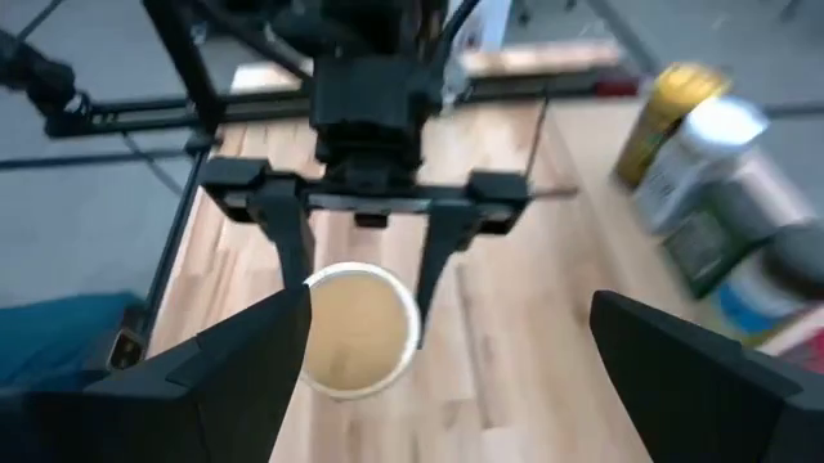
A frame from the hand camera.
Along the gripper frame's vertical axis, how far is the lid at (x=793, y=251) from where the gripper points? Down by 1.3 inches
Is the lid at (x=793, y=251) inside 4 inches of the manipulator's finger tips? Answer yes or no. No
